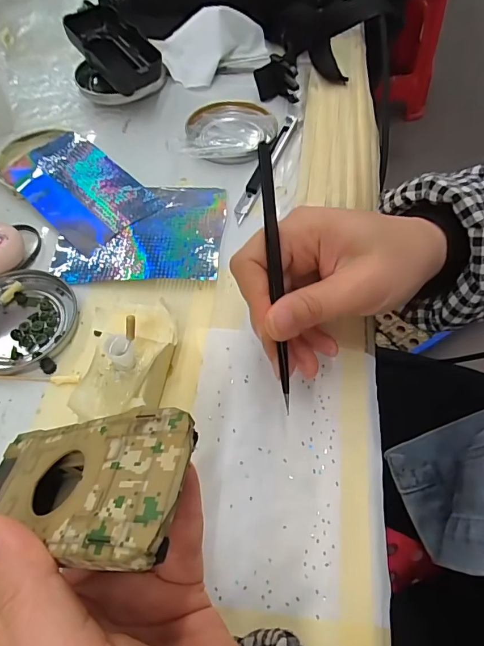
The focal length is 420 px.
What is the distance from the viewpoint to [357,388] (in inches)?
9.82

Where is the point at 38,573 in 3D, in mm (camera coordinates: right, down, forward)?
(-57, 70, 108)

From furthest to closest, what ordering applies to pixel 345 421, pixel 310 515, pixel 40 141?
pixel 40 141
pixel 345 421
pixel 310 515

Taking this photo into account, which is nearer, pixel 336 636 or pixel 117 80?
pixel 336 636

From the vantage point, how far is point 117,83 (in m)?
0.402

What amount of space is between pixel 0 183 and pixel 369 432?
13.47 inches

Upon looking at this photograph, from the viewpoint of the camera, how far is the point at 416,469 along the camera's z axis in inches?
14.65

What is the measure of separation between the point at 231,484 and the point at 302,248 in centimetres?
13.0

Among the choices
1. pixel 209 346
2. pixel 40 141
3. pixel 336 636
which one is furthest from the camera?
pixel 40 141

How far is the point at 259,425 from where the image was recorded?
0.235m

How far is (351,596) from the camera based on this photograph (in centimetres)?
18.3

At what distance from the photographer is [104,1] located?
0.527 meters

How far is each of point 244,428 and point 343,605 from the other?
0.327ft

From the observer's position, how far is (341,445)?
22.7 cm

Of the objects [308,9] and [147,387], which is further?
[308,9]

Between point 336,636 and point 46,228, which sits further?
point 46,228

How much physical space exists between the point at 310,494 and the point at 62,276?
8.80 inches

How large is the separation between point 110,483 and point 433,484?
342 mm

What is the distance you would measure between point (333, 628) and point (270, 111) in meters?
0.400

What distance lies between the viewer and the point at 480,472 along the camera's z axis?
0.919 feet

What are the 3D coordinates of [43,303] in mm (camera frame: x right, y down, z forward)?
(-136, -11, 286)

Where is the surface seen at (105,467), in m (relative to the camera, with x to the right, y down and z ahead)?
(-0.044, 0.047, 0.129)

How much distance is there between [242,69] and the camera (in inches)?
18.23
